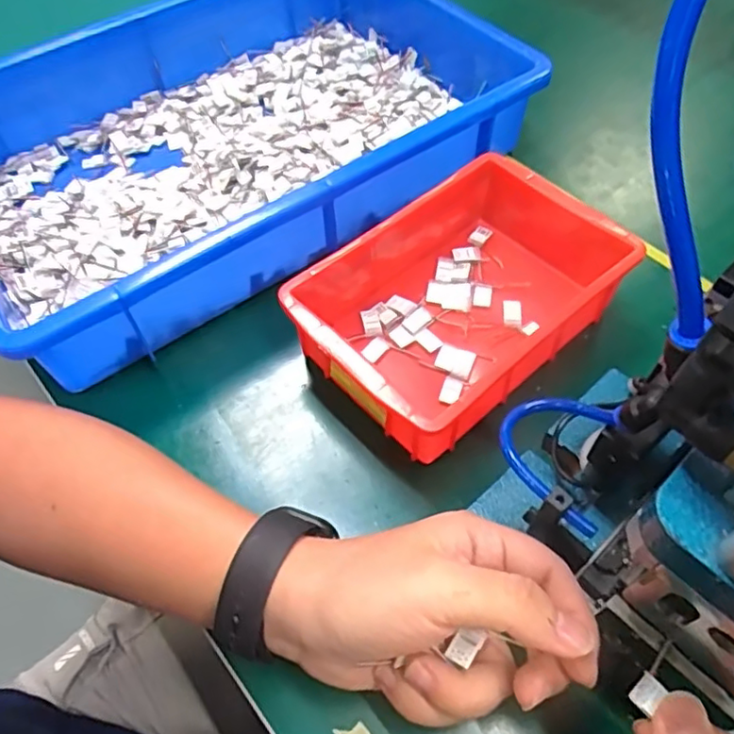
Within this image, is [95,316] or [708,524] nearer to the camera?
[708,524]

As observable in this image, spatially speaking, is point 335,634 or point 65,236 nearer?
point 335,634

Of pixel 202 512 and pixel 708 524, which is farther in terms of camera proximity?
pixel 202 512

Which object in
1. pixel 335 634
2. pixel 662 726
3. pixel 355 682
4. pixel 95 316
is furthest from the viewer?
pixel 95 316

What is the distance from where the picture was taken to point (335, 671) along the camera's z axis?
0.859 ft

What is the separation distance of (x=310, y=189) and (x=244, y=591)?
0.244 meters

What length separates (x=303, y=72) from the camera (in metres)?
0.573

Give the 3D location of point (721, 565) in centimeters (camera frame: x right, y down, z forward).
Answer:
(9.2, 5.1, 15.6)

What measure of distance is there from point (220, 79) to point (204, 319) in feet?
0.895

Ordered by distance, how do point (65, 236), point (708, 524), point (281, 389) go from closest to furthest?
point (708, 524) → point (281, 389) → point (65, 236)

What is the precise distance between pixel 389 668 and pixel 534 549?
8.1cm

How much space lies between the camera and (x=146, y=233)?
452 millimetres

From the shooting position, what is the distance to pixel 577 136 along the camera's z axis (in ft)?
2.405

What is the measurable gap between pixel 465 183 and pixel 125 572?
0.316 metres

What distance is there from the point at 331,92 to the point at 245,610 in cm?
46.2

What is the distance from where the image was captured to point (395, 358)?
15.78 inches

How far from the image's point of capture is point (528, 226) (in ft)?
1.491

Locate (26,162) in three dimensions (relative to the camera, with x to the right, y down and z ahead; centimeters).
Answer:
(-28.1, -16.9, 50.4)

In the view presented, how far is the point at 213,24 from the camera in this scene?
0.559 meters

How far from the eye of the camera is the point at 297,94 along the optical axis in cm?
55.5

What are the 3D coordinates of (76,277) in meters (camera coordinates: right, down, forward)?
(-0.200, -0.062, 0.419)

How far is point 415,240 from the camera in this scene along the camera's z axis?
1.431 ft

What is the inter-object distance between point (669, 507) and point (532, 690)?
0.114 m
